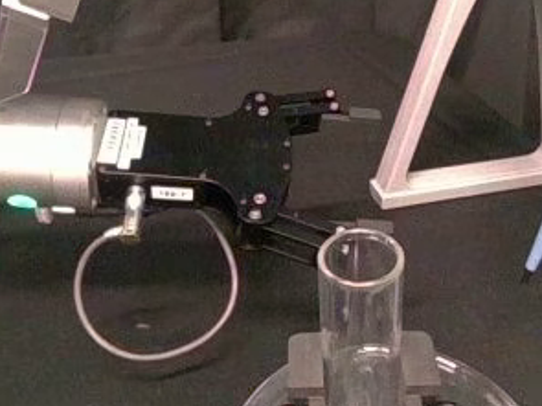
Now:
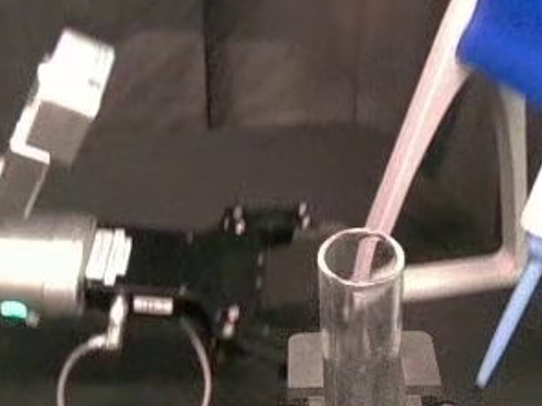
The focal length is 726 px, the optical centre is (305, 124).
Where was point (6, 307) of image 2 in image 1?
[14, 200]
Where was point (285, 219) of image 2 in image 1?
[312, 103]
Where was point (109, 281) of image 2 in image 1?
[123, 166]
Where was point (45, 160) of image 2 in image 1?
[42, 18]
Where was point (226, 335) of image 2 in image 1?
[253, 221]
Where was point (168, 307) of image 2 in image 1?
[188, 196]
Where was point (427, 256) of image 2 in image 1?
[456, 158]
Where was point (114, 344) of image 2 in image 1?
[132, 231]
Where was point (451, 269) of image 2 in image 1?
[485, 167]
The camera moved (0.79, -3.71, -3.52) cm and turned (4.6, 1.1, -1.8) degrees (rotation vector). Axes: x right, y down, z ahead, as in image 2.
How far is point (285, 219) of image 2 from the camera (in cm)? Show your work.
Same point in image 1: (312, 103)
Lens distortion: small
Without the rotation = (312, 103) rotated by (-4.6, -1.1, 1.8) degrees = (298, 161)
Disparity in y = 161 − 219 = -58 px
Pixels from centre = 161 − 124 = 37 px
Depth = (focal length × move down − pixels from centre × move ahead) / disparity = (726 × (-3.71) − 37 × (-3.52)) / (-58) = (-2693.46 − (-130.24)) / (-58) = -2563.22 / (-58) = 44.2 cm
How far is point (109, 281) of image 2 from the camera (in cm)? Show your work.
Same point in image 1: (123, 166)
Lens distortion: small
Without the rotation = (123, 166) rotated by (-4.6, -1.1, 1.8) degrees = (104, 219)
Disparity in y = 219 − 281 = -62 px
Pixels from centre = 219 − 124 = 95 px
Depth = (focal length × move down − pixels from centre × move ahead) / disparity = (726 × (-3.71) − 95 × (-3.52)) / (-62) = (-2693.46 − (-334.4)) / (-62) = -2359.06 / (-62) = 38.0 cm
